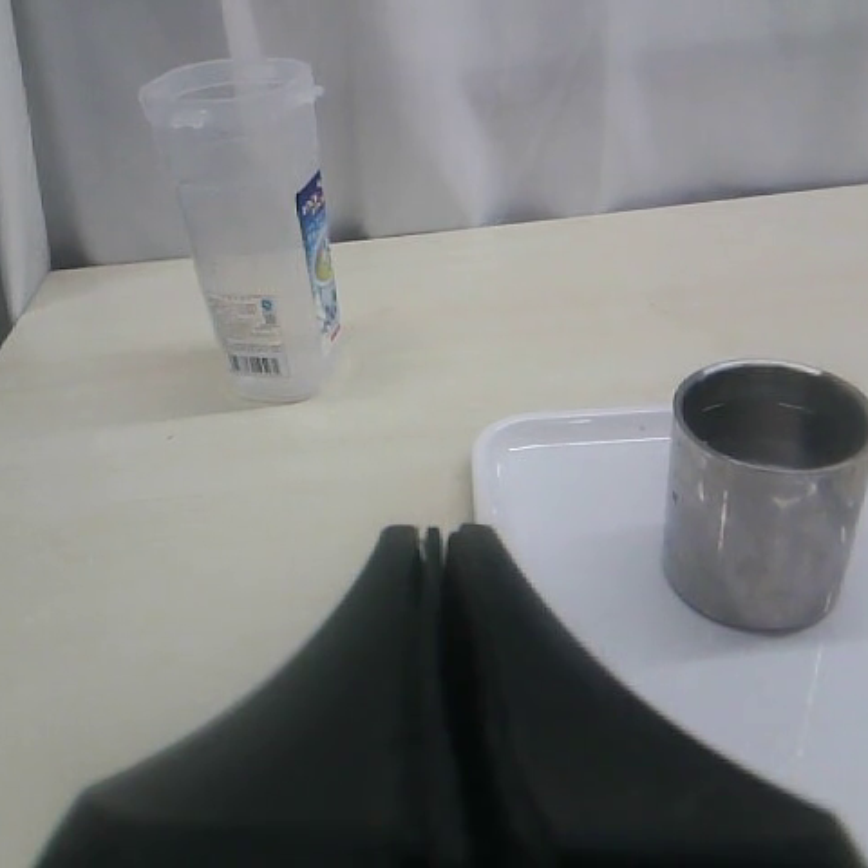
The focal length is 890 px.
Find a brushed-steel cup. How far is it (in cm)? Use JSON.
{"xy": [773, 438], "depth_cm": 35.4}
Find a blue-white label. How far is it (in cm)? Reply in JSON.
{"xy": [311, 199], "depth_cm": 45.3}
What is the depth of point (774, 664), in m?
0.328
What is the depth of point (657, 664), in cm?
33.1
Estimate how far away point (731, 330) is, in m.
0.529
